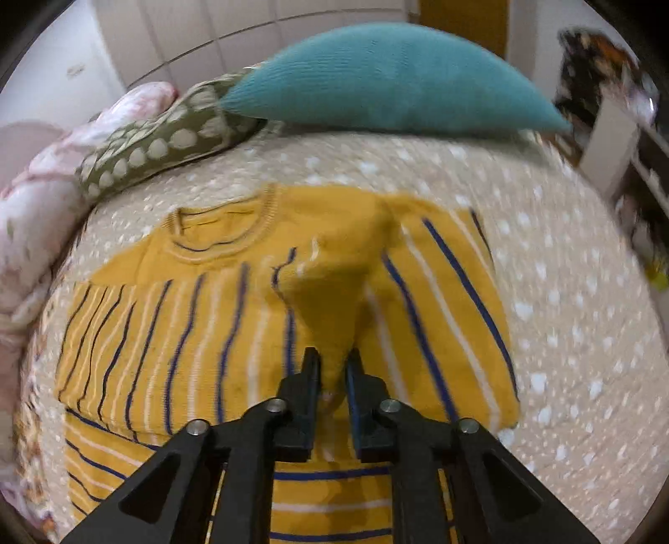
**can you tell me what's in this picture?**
a black two-fingered gripper is over a mustard-yellow striped top on a patterned bedspread, with a teal cushion and a green patterned one behind it.

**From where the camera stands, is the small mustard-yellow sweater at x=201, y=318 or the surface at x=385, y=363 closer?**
The surface at x=385, y=363 is in front.

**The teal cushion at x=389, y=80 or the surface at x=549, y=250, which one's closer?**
The closer one is the surface at x=549, y=250.

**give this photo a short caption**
gripper handling a yellow striped top on a bed

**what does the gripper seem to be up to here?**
folding a striped top

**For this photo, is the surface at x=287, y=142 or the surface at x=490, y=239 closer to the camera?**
It's the surface at x=490, y=239.

